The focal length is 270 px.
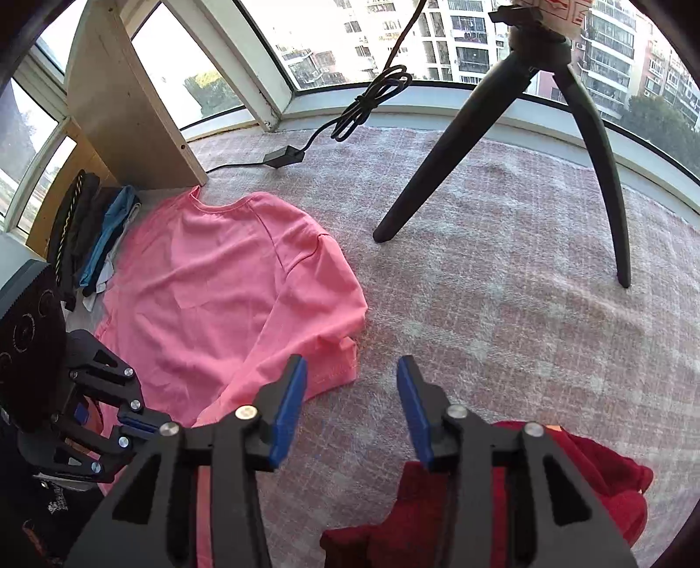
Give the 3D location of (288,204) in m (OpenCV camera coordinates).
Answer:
(-0.061, -0.082, 0.237)

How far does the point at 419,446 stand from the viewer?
0.075 m

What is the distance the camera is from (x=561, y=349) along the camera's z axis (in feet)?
0.427

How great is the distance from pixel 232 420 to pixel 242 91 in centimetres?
37.5

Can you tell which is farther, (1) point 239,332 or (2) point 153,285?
(2) point 153,285

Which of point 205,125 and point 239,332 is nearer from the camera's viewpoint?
point 239,332

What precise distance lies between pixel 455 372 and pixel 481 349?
0.070ft

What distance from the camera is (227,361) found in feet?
0.669

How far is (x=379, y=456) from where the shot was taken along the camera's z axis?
0.146 m

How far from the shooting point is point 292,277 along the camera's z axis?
20.7 centimetres

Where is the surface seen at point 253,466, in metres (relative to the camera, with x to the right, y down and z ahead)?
(-0.031, 0.055, 0.067)

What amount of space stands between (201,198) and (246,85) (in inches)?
6.80

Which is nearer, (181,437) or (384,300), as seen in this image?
(181,437)

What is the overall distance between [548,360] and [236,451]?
0.170m

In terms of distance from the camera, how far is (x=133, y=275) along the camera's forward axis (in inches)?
12.86

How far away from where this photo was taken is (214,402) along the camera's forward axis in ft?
0.629

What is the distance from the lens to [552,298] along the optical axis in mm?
143

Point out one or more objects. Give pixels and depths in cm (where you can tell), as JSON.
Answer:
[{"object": "pink T-shirt", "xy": [228, 289], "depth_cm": 23.2}, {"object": "crumpled dark red garment", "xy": [613, 485]}, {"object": "black tripod", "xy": [465, 128], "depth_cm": 10.5}]
